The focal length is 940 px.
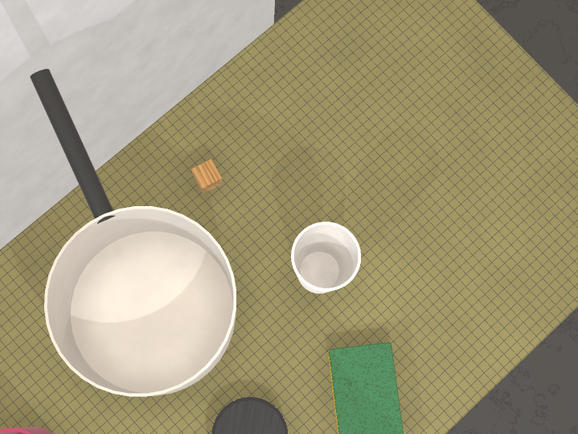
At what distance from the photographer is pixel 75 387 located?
1.075 meters

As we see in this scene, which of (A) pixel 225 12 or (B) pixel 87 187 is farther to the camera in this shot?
(A) pixel 225 12

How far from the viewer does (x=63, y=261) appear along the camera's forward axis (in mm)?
1010

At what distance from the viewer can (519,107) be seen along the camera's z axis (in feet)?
3.819

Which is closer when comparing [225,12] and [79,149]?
[79,149]

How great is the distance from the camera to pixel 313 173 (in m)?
1.137

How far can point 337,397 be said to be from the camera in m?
1.055

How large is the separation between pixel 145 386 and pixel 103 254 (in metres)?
0.162

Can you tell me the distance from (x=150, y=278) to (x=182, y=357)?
3.90 inches

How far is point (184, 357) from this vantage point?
1082 mm

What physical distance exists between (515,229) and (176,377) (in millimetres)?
440

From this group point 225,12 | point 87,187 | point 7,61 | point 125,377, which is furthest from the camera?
point 225,12

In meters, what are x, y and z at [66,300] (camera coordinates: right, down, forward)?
(-0.252, 0.095, 1.066)

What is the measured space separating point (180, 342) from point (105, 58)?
1.950 feet

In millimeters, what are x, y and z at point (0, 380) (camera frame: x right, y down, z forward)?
(-329, 186, 1074)

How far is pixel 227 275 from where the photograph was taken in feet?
3.462

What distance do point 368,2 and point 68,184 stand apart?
0.869 metres

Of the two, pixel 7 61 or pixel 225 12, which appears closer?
pixel 7 61

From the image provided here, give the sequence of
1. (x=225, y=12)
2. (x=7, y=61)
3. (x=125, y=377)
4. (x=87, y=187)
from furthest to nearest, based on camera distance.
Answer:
(x=225, y=12)
(x=7, y=61)
(x=125, y=377)
(x=87, y=187)

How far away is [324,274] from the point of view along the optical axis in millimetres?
1108

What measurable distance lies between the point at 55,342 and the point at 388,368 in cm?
36.9

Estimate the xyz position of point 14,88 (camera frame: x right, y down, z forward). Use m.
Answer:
(-0.393, -0.184, 1.350)

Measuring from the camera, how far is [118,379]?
107.5 centimetres
